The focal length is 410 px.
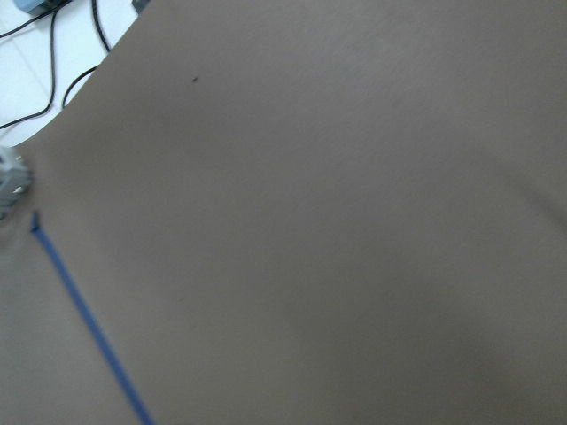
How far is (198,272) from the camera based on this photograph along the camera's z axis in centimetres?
28.8

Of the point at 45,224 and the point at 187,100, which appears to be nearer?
the point at 187,100

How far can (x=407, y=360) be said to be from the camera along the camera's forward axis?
0.232m

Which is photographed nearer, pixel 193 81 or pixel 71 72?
pixel 193 81

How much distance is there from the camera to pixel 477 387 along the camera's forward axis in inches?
8.55

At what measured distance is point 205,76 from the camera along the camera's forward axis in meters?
0.297

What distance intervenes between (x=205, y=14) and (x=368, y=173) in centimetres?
17.1

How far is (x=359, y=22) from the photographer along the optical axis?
25.9 cm

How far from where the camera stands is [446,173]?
23.6 centimetres

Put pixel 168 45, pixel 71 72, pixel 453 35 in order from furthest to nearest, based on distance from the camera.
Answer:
pixel 71 72
pixel 168 45
pixel 453 35

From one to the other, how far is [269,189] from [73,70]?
34.8 centimetres

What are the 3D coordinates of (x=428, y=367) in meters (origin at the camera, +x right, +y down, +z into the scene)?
(0.080, 0.087, 0.227)

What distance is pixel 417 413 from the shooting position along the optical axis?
22.8 cm

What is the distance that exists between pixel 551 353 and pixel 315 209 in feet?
0.487

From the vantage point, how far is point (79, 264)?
1.070 feet

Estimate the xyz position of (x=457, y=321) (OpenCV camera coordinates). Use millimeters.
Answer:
(95, 61, 225)

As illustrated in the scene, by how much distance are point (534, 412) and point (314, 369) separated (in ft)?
0.387

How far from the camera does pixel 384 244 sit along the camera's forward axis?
24.3cm

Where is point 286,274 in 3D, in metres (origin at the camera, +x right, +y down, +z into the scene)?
(0.001, 0.041, 0.264)

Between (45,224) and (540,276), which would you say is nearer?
(540,276)

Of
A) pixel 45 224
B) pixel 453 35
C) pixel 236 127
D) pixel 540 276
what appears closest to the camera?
pixel 540 276

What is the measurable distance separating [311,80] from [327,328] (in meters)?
0.159

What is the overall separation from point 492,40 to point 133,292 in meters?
0.290
